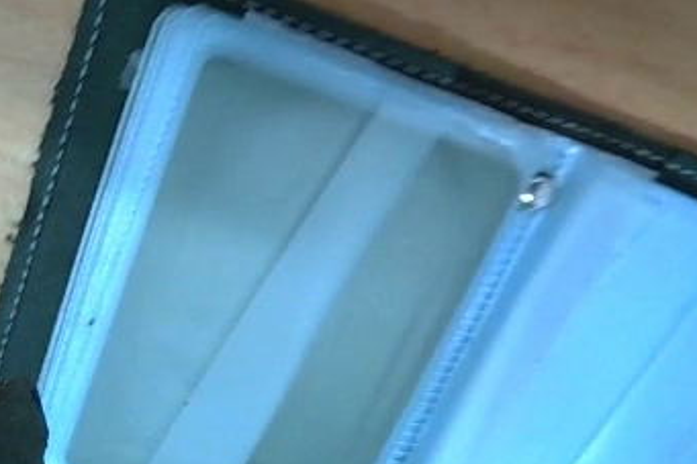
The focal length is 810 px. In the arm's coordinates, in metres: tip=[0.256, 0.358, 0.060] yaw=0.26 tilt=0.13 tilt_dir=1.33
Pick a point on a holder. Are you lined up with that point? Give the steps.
Holder: pixel (469, 332)
Going straight down, the gripper lands at: (369, 241)
Offset right in the image ≈ 0.017 m
Offset up in the image ≈ -0.020 m
Image right, in the arm's axes = (cos(yaw), sin(yaw)) = (cos(0.26), sin(0.26)) = (0.966, 0.257)
Image up, in the arm's axes = (-sin(yaw), cos(yaw)) = (-0.257, 0.966)
Move = offset right * image right + offset up * image up = 0.017 * (0.966, 0.257) + (-0.020) * (-0.257, 0.966) = (0.022, -0.015) m
Target = tip + move = (0.256, 0.358) + (0.022, -0.015) = (0.278, 0.343) m
Length of the move = sqrt(0.022^2 + (-0.015)^2) = 0.027 m
Lined up (within 0.02 m)? 0.027 >= 0.02, so no
